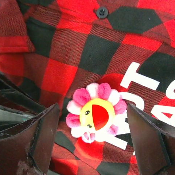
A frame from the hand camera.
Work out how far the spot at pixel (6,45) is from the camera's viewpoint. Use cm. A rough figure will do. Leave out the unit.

18

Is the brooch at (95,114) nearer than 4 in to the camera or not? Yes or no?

no

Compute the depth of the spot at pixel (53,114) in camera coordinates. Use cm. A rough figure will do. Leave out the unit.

13

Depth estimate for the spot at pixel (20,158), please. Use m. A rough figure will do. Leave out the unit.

0.07

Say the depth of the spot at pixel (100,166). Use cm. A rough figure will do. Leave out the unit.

19

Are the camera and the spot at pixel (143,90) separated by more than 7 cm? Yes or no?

yes

